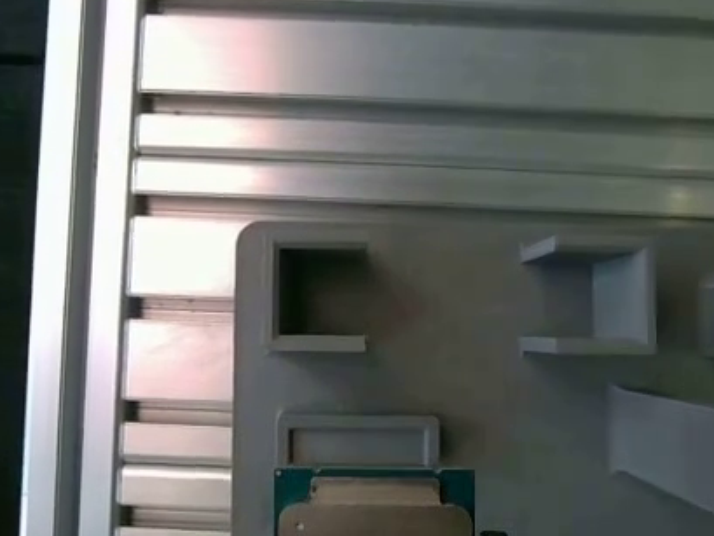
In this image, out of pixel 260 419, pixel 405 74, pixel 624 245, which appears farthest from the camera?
pixel 405 74

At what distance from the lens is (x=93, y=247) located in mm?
267

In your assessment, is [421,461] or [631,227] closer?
[421,461]

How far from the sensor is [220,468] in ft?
0.858

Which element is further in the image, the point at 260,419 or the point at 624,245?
the point at 260,419

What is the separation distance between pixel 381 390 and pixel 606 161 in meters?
0.126

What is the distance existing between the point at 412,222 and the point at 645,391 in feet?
0.347

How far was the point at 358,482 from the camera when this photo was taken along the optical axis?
0.163 meters

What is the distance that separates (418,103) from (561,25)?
0.218 ft

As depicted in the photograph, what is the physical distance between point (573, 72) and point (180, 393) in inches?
7.81

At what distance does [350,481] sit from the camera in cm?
16.5

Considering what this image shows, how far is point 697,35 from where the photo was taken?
28.3 cm

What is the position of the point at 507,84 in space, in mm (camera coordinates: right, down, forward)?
(59, -72, 277)

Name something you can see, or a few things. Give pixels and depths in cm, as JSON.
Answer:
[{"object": "tray", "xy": [475, 395], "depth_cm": 26.0}]

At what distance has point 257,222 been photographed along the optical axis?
0.263 meters

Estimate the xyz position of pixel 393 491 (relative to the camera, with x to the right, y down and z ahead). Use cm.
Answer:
(0.8, 5.2, 15.8)

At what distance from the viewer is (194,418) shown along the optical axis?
0.264 m

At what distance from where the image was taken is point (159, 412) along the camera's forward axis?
0.866 ft
